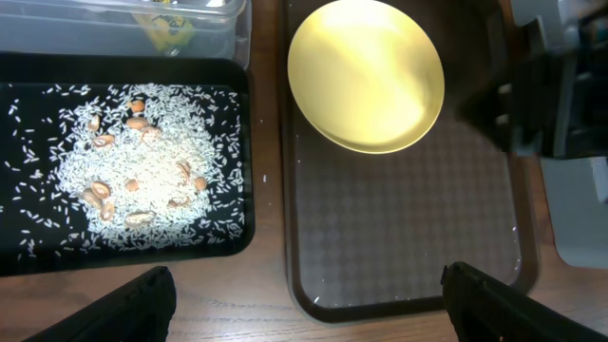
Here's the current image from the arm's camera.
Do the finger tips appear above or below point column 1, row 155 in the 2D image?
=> Below.
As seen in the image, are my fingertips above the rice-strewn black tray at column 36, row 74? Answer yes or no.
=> No.
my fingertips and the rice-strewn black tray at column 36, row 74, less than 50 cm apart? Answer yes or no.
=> Yes.
